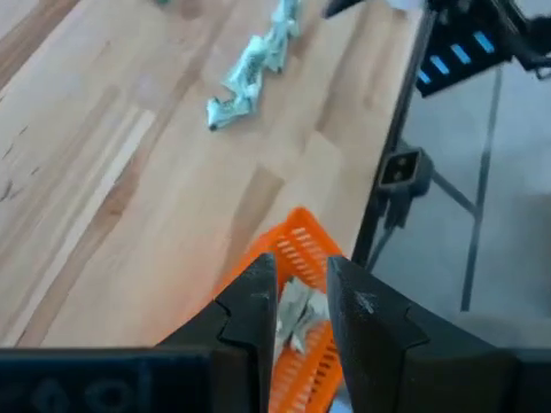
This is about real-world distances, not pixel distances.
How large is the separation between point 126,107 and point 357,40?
28.9 cm

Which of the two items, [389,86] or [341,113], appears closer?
[341,113]

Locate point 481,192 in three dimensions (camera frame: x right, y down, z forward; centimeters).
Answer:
(116.6, -8.2, 210.8)

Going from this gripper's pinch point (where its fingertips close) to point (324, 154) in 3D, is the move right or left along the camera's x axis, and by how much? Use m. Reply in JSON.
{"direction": "right", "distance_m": 0.041}

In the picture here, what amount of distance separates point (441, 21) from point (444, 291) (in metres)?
1.431

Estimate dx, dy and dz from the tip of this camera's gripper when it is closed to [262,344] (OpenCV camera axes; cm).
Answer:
(-1.1, 0.6, -3.9)

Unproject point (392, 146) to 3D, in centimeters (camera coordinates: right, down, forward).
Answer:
(13.7, -7.1, 43.9)

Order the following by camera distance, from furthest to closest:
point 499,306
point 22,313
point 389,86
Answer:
point 499,306
point 389,86
point 22,313

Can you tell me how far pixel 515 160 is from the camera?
94.79 inches

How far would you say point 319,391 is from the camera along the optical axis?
0.896 ft

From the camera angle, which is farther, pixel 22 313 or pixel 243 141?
pixel 243 141

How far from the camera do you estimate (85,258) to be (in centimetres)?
24.6

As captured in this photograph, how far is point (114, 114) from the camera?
271 millimetres

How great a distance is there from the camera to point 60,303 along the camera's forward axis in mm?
234

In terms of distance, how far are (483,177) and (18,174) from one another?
7.738ft

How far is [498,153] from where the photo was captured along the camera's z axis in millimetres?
2292

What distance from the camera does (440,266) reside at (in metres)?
1.789

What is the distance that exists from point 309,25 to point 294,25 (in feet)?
0.080

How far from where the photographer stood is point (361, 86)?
427 mm

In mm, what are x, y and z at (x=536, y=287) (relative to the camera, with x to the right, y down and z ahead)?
(1607, 498, 2282)

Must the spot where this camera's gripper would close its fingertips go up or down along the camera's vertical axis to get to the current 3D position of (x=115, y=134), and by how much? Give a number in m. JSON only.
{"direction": "up", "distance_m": 0.072}

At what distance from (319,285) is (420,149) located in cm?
17.4

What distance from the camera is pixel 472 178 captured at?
81.80 inches

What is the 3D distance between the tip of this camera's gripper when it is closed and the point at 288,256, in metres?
0.213

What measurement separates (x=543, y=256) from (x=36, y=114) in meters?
2.885

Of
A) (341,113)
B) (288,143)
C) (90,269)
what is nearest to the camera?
(90,269)

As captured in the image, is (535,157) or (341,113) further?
(535,157)
